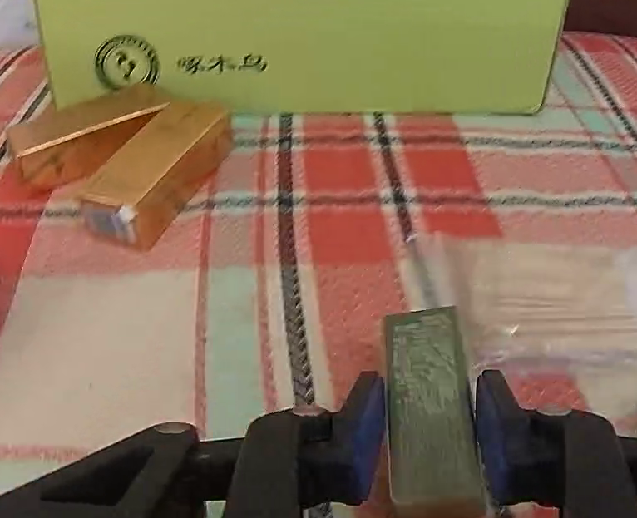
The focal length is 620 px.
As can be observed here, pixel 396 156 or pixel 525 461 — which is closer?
pixel 525 461

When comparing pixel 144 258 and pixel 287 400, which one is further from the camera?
pixel 144 258

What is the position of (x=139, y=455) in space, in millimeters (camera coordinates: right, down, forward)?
(-30, 31, 93)

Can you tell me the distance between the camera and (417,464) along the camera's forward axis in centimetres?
12.3

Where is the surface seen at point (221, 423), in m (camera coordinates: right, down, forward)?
(-0.031, 0.051, 0.188)

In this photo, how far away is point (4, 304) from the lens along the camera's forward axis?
0.225 m

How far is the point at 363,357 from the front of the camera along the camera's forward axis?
20.7cm

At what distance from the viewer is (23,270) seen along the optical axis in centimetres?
23.9

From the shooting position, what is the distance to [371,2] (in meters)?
0.288

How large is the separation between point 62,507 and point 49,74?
28.8cm

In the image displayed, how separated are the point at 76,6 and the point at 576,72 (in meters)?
0.319

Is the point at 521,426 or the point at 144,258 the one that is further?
the point at 144,258

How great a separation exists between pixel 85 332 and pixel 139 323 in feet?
0.069

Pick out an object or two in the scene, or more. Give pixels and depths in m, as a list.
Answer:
- open light-green box (298,30): 0.297 m
- dark green bar-shaped box (432,412): 0.133 m

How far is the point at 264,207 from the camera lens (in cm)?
26.9

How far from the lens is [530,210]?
27.3 cm

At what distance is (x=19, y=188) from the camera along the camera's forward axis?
280 millimetres

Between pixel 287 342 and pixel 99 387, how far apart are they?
6.7 cm
